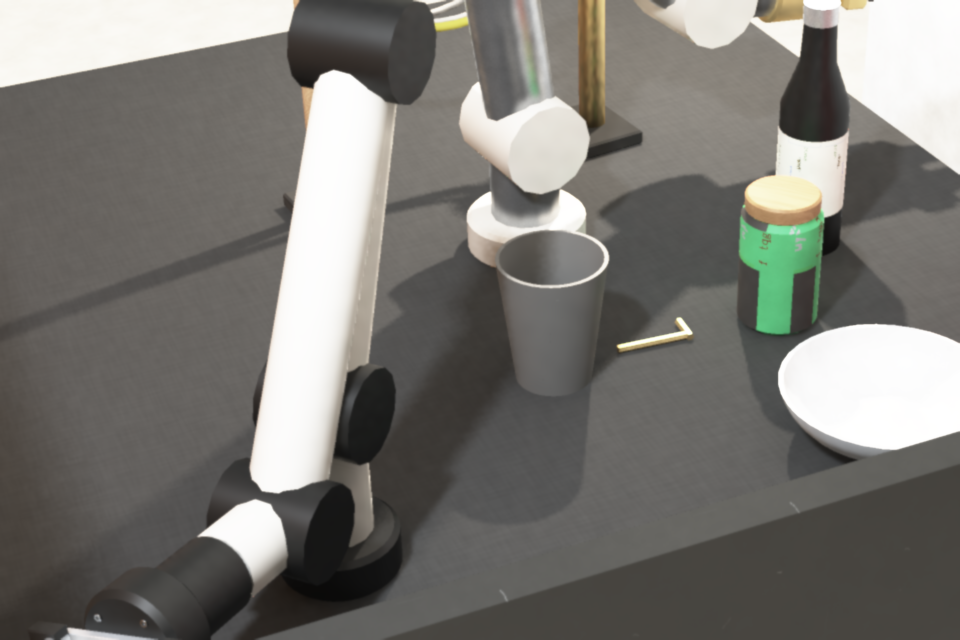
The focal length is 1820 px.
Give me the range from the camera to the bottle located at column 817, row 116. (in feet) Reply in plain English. It's roughly 5.1 feet from the lens.
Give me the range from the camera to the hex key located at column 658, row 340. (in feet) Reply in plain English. It's roughly 5.0 feet from the lens.
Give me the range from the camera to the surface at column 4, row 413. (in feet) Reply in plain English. It's roughly 4.8 feet from the lens.
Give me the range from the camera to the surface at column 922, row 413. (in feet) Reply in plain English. It's roughly 4.6 feet from the lens.
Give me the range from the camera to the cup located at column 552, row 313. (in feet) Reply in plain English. It's roughly 4.6 feet from the lens.
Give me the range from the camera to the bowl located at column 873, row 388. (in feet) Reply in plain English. It's roughly 4.7 feet from the lens.
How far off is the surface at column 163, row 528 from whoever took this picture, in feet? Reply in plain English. Looks like 4.4 feet.
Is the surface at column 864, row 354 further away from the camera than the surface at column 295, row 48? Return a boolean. True
